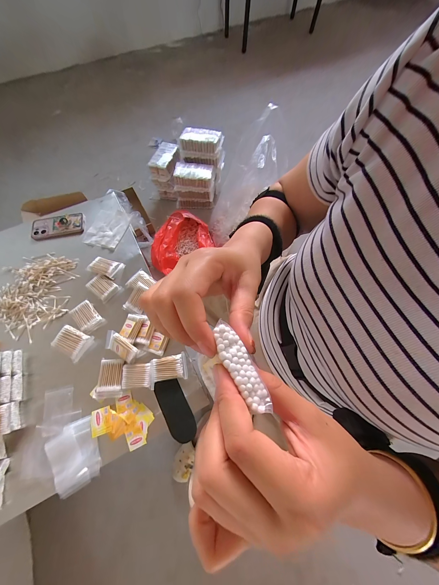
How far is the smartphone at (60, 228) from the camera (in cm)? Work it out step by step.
Edges: (31, 231), (84, 222)
Actual size across the view: about 18.0 cm
Size in pixels = sqrt((84 - 31)^2 + (231 - 222)^2) = 54 px
Focal length: about 210 px
Depth = focal length * actual size / size in pixels = 210 * 18.0 / 54 = 70.0 cm
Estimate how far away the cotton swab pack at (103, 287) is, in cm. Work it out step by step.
Edges: (91, 279), (112, 297)
Actual size across the view: about 8.0 cm
Size in pixels = sqrt((112 - 91)^2 + (297 - 279)^2) = 28 px
Depth = focal length * actual size / size in pixels = 210 * 8.0 / 28 = 60.0 cm
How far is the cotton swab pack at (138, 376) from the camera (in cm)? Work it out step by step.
Edges: (122, 377), (151, 377)
Actual size across the view: about 7.3 cm
Size in pixels = 151 - 122 = 29 px
Depth = focal length * actual size / size in pixels = 210 * 7.3 / 29 = 52.9 cm
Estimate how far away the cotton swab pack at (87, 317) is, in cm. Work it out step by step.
Edges: (77, 305), (96, 330)
Actual size across the view: about 8.6 cm
Size in pixels = sqrt((96 - 77)^2 + (330 - 305)^2) = 31 px
Depth = focal length * actual size / size in pixels = 210 * 8.6 / 31 = 58.3 cm
